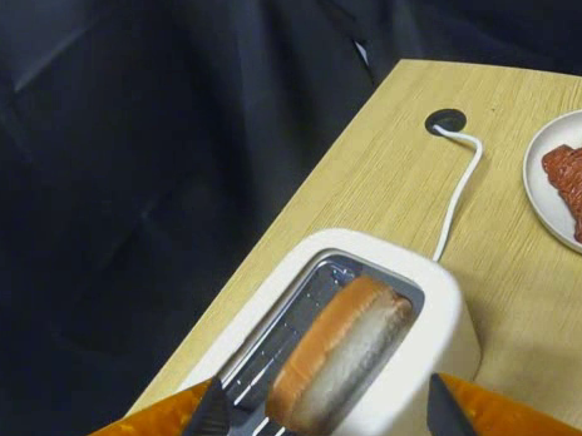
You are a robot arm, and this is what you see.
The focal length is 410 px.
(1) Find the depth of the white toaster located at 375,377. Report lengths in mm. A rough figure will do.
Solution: ~182 mm
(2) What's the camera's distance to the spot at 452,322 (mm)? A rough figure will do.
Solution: ~187 mm
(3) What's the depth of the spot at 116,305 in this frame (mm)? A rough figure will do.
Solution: ~790 mm
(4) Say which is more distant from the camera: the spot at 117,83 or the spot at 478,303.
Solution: The spot at 117,83
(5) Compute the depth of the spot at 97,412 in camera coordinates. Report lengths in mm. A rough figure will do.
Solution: ~798 mm
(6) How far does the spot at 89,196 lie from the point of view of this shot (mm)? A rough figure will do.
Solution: ~707 mm
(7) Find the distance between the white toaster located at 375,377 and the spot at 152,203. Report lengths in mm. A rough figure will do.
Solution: ~704 mm
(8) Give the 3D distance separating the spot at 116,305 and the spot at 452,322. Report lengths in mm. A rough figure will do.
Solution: ~765 mm
